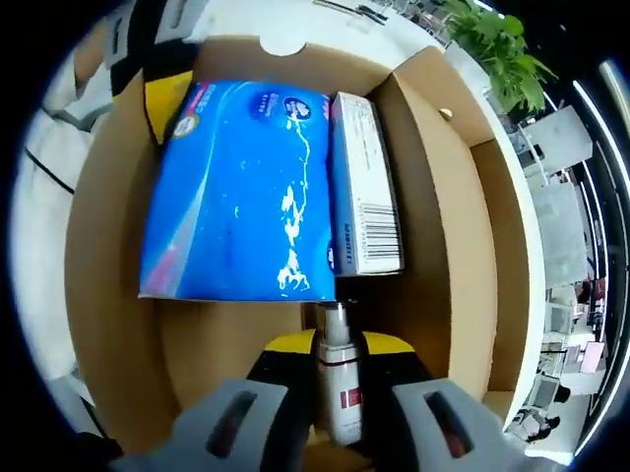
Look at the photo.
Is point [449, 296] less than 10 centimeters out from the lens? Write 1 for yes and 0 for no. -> 1
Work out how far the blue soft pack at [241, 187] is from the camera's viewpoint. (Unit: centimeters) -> About 9.1 centimeters.
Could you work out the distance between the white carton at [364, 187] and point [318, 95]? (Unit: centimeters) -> My estimate is 8.0 centimeters.
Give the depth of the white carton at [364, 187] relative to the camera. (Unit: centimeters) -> Approximately 10.7 centimeters.
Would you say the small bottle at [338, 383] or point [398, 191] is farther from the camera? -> Probably point [398, 191].
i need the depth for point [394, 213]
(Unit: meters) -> 0.110 meters or so.
